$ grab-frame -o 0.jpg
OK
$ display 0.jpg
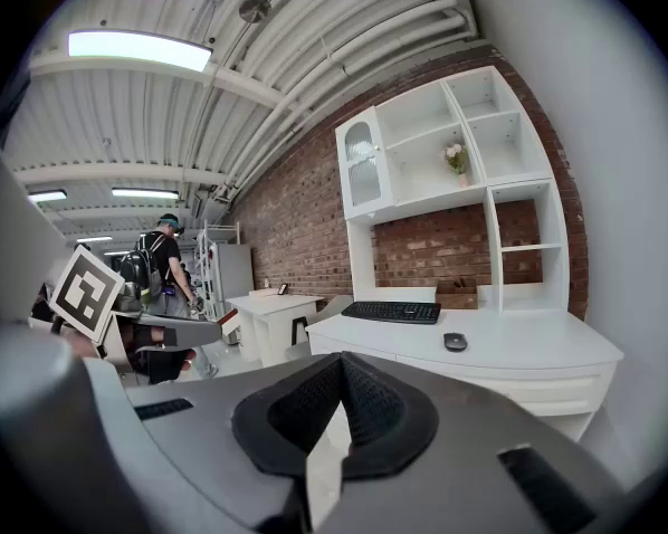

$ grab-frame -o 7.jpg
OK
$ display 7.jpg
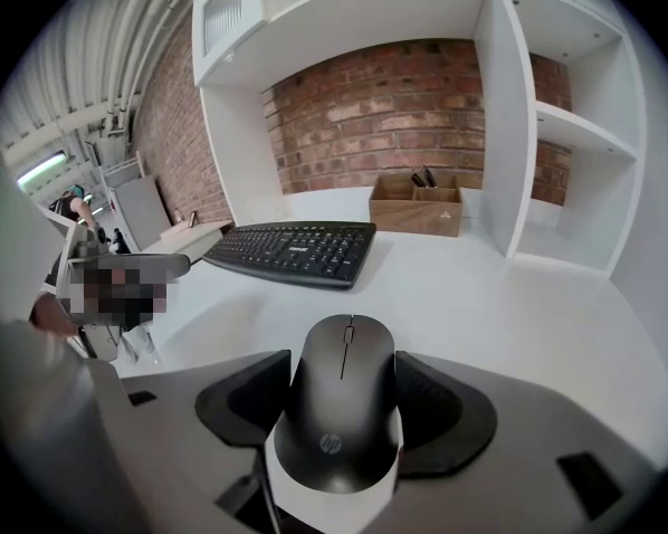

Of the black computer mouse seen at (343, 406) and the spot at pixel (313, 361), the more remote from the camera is the spot at pixel (313, 361).
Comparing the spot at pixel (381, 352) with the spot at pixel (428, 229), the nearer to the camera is the spot at pixel (381, 352).
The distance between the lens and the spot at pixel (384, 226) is 35.8 centimetres.
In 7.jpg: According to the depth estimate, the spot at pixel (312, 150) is 56.6 centimetres from the camera.
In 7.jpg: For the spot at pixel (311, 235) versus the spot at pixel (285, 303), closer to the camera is the spot at pixel (285, 303).
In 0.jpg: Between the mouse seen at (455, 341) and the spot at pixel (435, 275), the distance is 65.5 centimetres.
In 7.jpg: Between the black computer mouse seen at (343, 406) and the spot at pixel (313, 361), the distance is 2.9 centimetres.
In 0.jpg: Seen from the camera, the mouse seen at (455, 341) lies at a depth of 34.6 centimetres.
